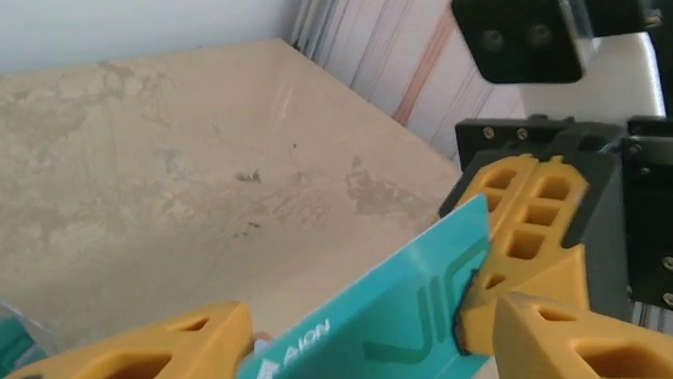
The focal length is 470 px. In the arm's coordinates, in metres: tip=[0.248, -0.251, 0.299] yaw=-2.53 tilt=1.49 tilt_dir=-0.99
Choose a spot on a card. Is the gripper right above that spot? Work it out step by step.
Card: at (369, 346)
Going straight down, the gripper lands at: (352, 344)
Gap right in the image ~ 0.006 m
Gap up in the image ~ 0.003 m
Image right, in the arm's axes = (cos(yaw), sin(yaw)) = (cos(-2.53), sin(-2.53)) = (-0.819, -0.574)
Image up, in the arm's axes = (-sin(yaw), cos(yaw)) = (0.574, -0.819)
Move = gap right * image right + gap up * image up = 0.006 * (-0.819, -0.574) + 0.003 * (0.574, -0.819) = (-0.003, -0.006) m
Target = tip + move = (0.248, -0.251) + (-0.003, -0.006) = (0.245, -0.257) m
Length of the move = sqrt((-0.003)**2 + (-0.006)**2) = 0.007 m
Lined up (within 0.02 m)? 0.007 < 0.02, so yes
